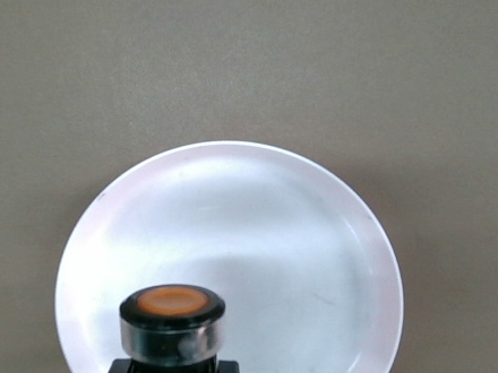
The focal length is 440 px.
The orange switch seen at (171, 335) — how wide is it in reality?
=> 3 cm
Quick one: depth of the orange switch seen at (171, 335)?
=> 13 cm
